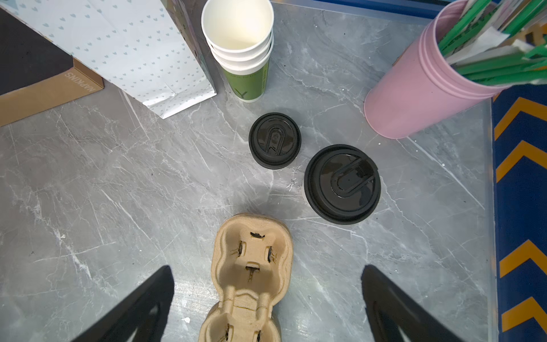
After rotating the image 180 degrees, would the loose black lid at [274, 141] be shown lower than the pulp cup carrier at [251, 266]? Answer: yes
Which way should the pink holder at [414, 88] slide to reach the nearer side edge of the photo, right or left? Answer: right
